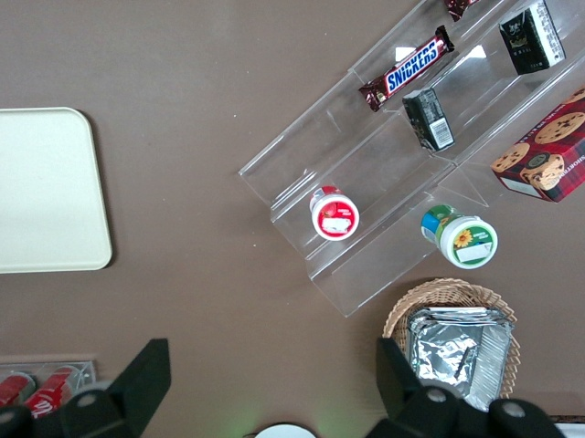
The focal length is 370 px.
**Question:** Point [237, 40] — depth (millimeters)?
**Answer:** Looks like 508mm.

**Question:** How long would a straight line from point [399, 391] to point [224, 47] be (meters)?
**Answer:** Looks like 0.512m.

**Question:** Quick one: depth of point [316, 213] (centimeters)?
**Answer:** The camera is 38.7cm from point [316, 213].

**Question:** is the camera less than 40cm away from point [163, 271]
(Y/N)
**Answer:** N

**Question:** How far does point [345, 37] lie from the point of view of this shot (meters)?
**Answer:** Around 0.513m.

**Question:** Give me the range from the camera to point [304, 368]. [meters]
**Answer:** 0.654m from the camera.

